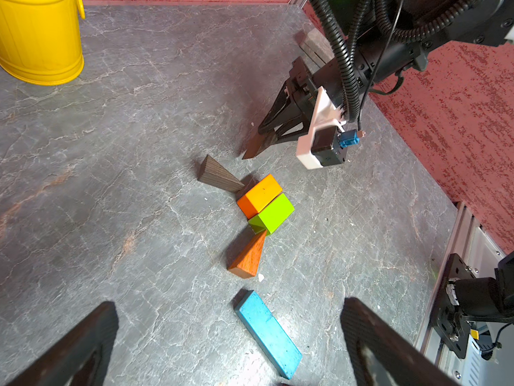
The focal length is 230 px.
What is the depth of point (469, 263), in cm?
52.7
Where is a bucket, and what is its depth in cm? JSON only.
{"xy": [25, 15], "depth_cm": 22.0}
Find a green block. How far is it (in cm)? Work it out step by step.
Position in the image: (279, 209)
Endpoints: (254, 231), (290, 202)
Size in the image = sqrt((290 - 254)^2 + (231 - 202)^2) = 46 px
True size: about 6.6 cm
Distance from the camera = focal length * true size / size in the image = 230 * 6.6 / 46 = 33.0 cm
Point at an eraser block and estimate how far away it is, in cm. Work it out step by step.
Position in the image: (279, 348)
Endpoints: (258, 343), (281, 326)
Size in the image = sqrt((281 - 258)^2 + (343 - 326)^2) = 29 px
True size: about 3.3 cm
Distance from the camera = focal length * true size / size in the image = 230 * 3.3 / 29 = 26.2 cm
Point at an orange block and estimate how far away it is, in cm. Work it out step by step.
Position in the image: (267, 189)
Endpoints: (242, 211), (276, 181)
Size in the image = sqrt((276 - 242)^2 + (211 - 181)^2) = 45 px
True size: about 6.6 cm
Distance from the camera = focal length * true size / size in the image = 230 * 6.6 / 45 = 33.7 cm
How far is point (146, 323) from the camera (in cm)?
23.3
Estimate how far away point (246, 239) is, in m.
0.319
